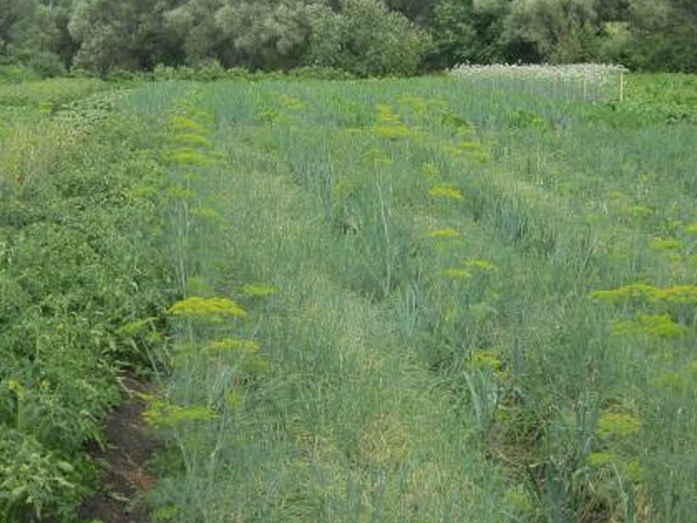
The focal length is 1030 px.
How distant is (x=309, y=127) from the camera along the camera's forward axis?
1380 centimetres

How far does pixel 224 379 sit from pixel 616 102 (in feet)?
57.3

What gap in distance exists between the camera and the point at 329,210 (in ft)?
29.8

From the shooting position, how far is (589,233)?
311 inches

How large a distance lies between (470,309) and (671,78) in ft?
92.8

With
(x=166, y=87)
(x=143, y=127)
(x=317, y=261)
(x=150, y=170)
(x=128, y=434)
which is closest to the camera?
(x=128, y=434)

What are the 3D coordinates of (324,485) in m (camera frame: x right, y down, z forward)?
(-0.10, 0.89, 4.12)

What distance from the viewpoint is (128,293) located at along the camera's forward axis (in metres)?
6.51

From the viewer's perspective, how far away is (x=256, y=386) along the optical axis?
17.5 ft

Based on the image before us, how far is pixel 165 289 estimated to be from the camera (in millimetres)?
6619

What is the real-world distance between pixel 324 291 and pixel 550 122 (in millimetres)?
10707

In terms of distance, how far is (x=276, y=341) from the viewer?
560cm

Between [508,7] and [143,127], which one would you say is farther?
[508,7]

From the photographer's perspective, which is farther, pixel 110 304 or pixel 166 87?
pixel 166 87

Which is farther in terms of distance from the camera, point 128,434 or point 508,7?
point 508,7

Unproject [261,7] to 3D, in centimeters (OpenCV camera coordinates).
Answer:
(-420, -1223, 4908)

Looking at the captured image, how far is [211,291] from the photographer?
6.54 metres

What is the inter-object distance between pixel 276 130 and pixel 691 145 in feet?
18.0

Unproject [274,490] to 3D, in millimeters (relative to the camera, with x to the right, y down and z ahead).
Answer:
(-293, 903, 4103)

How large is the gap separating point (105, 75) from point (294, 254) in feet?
160

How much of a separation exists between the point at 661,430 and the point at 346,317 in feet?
7.07

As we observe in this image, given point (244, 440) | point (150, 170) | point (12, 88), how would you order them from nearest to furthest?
point (244, 440)
point (150, 170)
point (12, 88)

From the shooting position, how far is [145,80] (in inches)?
1594
